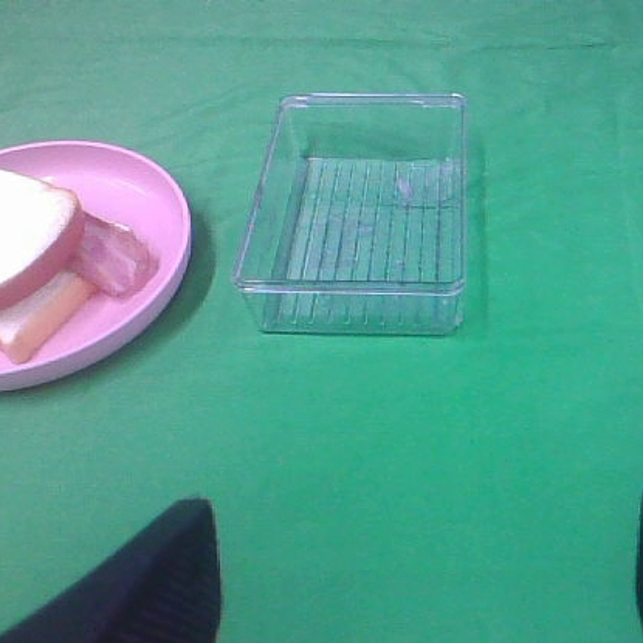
> In which direction and by how much should the end effector translate sideways to align with the bread at [0, 228] (mm)? Number only. Use signs: + is right.
-230
> How far does the camera sit from the bread at [0, 228] (mm)? Number only.
445
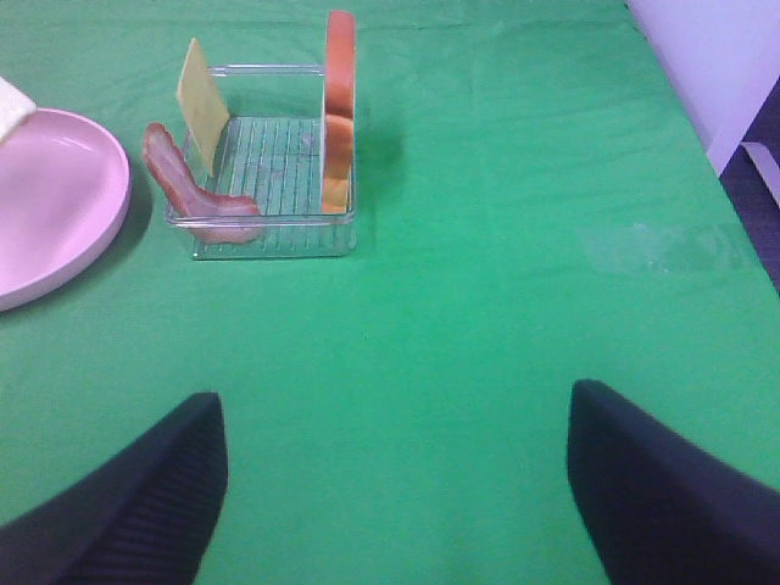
> In which direction and by how much should the end effector translate sideways to align with the yellow cheese square at [204, 110] (mm)? Number only. Use signs: + is right.
-145
> How far does the camera sit from the yellow cheese square at [204, 110] (mm)? Number only.
505
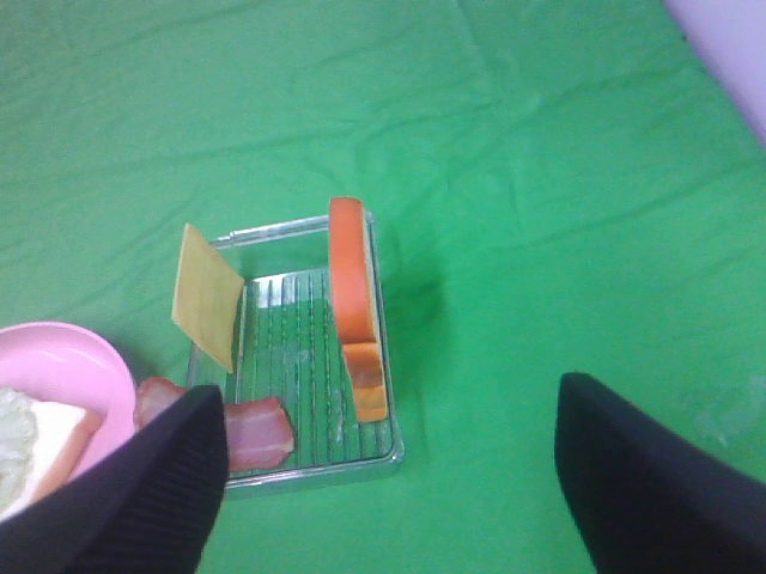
> In which direction and by how much should the end effector translate sideways to align with the yellow cheese square at [208, 287] (mm)? Number only. Count right as positive.
-120
> How far does the camera sit from the yellow cheese square at [208, 287] (mm)? Number only.
436
